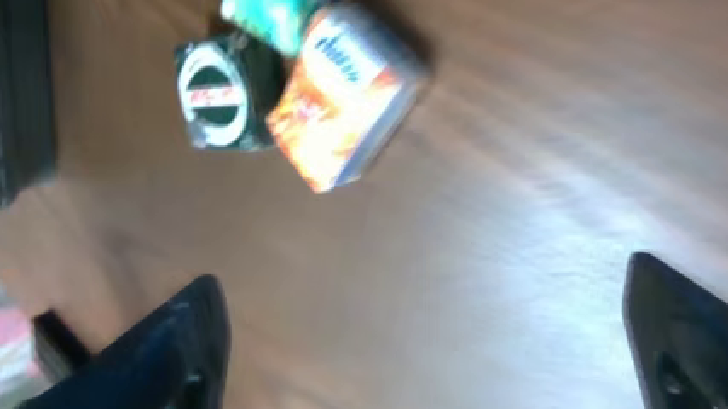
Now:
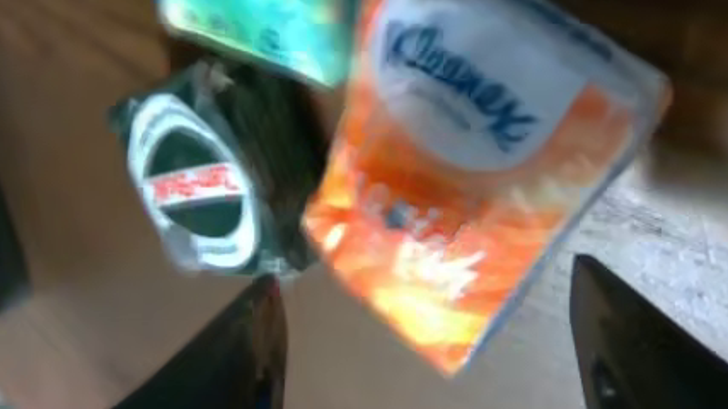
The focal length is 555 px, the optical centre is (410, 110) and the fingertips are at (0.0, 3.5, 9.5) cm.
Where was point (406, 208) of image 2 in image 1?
[311, 109]
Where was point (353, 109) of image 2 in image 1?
[297, 67]
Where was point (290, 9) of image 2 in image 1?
[281, 20]
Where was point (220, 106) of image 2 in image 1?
[240, 57]
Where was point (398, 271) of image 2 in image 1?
[304, 138]
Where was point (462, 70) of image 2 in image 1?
[341, 57]
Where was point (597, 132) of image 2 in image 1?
[385, 86]
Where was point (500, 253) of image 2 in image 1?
[346, 132]
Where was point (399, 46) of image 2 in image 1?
[319, 44]
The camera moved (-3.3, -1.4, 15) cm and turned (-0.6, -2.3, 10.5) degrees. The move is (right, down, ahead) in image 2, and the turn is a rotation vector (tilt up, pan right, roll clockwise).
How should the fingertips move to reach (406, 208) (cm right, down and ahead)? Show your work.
Same point in image 1: (311, 109)
Lens distortion: small
Without the rotation = (311, 109) rotated by (0.6, 2.3, -10.5) degrees = (335, 119)
Shift in y = 119 - 208 = -89 px
Pixels from centre = 119 - 110 = 9 px
Depth = (focal length · move down - pixels from centre · move ahead) / shift = (555 · (-1.4) - 9 · 15) / (-89) = (-777 - 135) / (-89) = -912 / (-89) = 10.2 cm
Right of the camera = (x - centre x) · depth / focal length = (406 - 410) · 10.2 / 555 = -0.1 cm
Down from the camera = (y - centre y) · depth / focal length = (208 - 110) · 10.2 / 555 = 1.8 cm
From the fingertips = (right, down, depth) - fingertips = (-0.1, 1.8, 10.2) - (0.0, 3.5, 9.5) = (-0.1, -1.7, 0.7) cm
Would closing now pinch that exact spot? maybe
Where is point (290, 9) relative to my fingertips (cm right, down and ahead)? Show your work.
Same point in image 1: (281, 20)
Lens distortion: small
Without the rotation = (281, 20) rotated by (0.6, 2.3, -10.5) degrees = (289, 38)
Shift in y = 38 - 9 = 29 px
Pixels from centre = 38 - 110 = -72 px
Depth = (focal length · move down - pixels from centre · move ahead) / shift = (555 · (-1.4) - (-72) · 15) / 29 = (-777 - (-1080)) / 29 = 303 / 29 = 10.4 cm
Right of the camera = (x - centre x) · depth / focal length = (290 - 410) · 10.4 / 555 = -2.2 cm
Down from the camera = (y - centre y) · depth / focal length = (9 - 110) · 10.4 / 555 = -1.9 cm
From the fingertips = (right, down, depth) - fingertips = (-2.2, -1.9, 10.4) - (0.0, 3.5, 9.5) = (-2.2, -5.4, 0.9) cm
Would closing now pinch that exact spot? no
